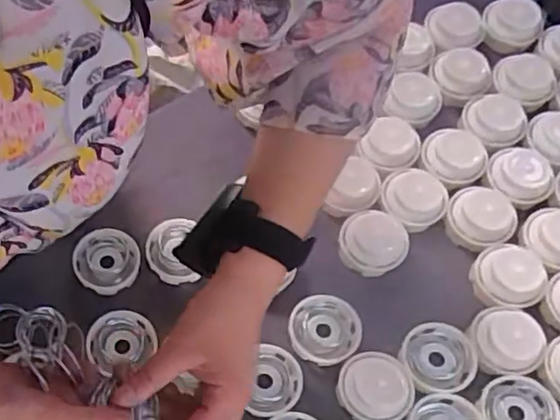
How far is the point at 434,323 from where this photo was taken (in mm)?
586

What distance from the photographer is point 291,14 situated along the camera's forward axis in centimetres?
35.0

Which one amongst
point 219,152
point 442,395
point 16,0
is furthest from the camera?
point 219,152

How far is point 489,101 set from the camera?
0.70 m

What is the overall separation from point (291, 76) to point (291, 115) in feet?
0.08

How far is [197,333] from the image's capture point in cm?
37.8

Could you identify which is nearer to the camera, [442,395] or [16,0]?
[16,0]

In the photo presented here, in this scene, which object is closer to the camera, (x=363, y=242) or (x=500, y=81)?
(x=363, y=242)

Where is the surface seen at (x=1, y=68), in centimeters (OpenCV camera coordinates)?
(-11.7, -6.0, 25.7)

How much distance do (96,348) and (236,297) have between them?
195mm

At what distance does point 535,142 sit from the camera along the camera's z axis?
0.68 metres

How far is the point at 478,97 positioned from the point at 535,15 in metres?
0.12

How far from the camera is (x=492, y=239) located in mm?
621

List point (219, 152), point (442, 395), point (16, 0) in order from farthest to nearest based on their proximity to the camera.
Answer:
point (219, 152), point (442, 395), point (16, 0)

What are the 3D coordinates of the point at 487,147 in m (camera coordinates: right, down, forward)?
(0.190, -0.055, 0.677)

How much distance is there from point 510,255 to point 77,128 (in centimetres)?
42.8

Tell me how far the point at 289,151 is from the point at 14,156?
0.595ft

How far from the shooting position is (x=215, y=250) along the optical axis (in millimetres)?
439

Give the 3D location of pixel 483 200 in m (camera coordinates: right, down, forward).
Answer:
(0.176, -0.004, 0.628)

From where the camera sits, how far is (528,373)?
1.876 feet

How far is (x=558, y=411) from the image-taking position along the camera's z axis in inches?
21.77

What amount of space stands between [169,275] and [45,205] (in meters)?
0.26

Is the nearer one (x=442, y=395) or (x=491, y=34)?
(x=442, y=395)
